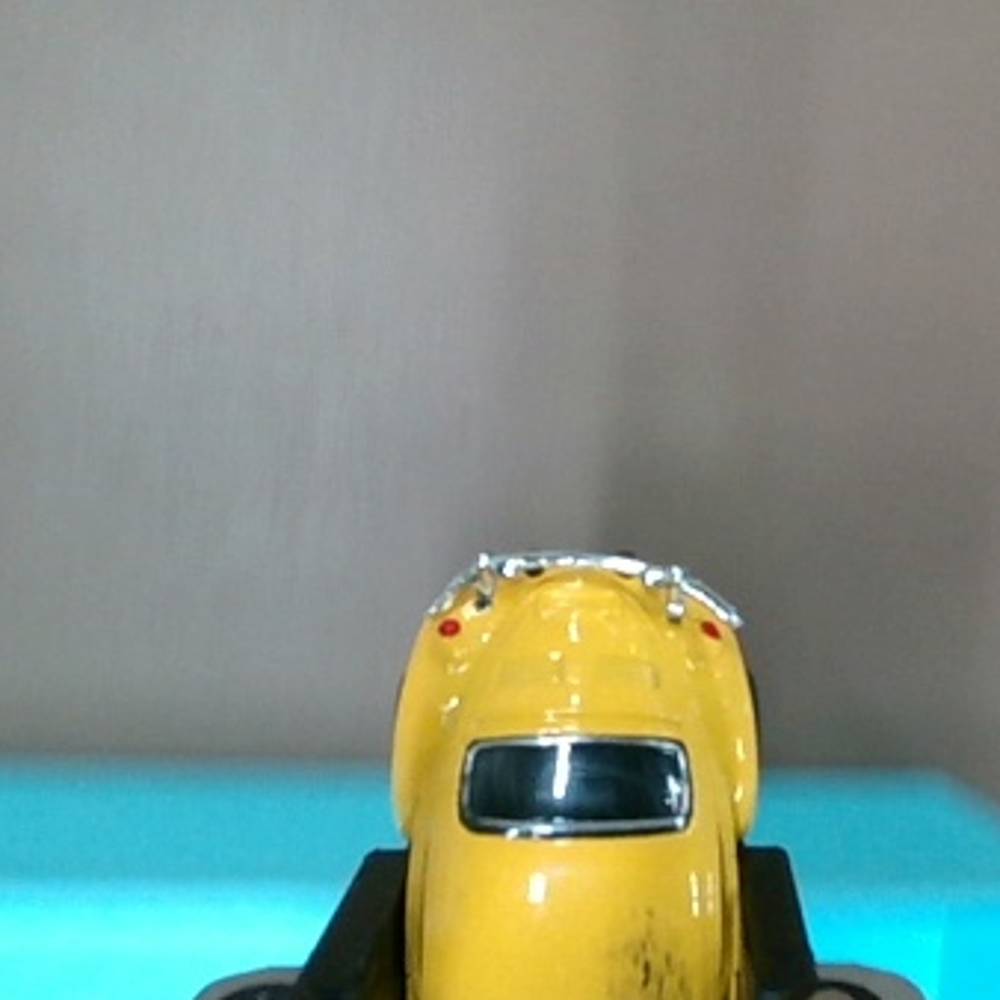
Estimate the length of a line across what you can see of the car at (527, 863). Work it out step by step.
Physical span ~ 3.7 cm
Opposite edges: (409, 863), (735, 863)
Apparent span = 735 - 409 = 326 px
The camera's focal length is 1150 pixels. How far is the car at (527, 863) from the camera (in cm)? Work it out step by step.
Depth = focal length * physical span / apparent span = 1150 * 3.7 / 326 = 13.1 cm
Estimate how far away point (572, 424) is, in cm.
30.1
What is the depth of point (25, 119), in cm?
27.8
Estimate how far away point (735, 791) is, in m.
0.139
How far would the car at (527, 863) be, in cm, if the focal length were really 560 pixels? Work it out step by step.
Depth = focal length * physical span / apparent span = 560 * 3.7 / 326 = 6.4 cm
